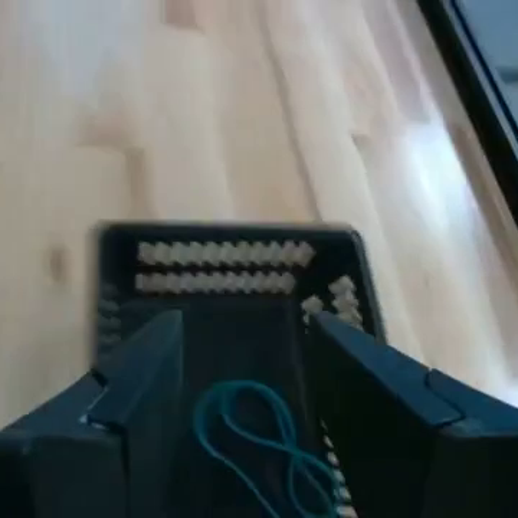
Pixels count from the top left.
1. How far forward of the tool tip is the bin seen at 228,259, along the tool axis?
0.094 metres
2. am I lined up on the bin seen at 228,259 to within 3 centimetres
yes
